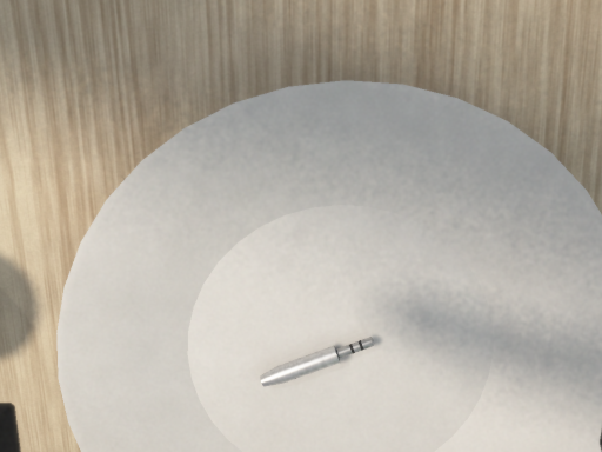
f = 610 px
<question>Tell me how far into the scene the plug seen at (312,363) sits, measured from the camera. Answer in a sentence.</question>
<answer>From the lens, the plug seen at (312,363) is about 8.7 inches away.</answer>
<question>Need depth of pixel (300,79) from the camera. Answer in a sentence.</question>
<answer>From the lens, pixel (300,79) is about 8.0 inches away.</answer>
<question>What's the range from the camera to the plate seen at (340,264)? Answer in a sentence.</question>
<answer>The camera's distance to the plate seen at (340,264) comes out to 8.5 inches.</answer>
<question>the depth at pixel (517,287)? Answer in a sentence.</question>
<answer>Measured from the camera, pixel (517,287) is 8.5 inches away.</answer>
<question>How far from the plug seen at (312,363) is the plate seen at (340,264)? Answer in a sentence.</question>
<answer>A string stretched from the plate seen at (340,264) to the plug seen at (312,363) would measure 1.5 inches.</answer>
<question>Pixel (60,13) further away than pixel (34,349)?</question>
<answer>No</answer>
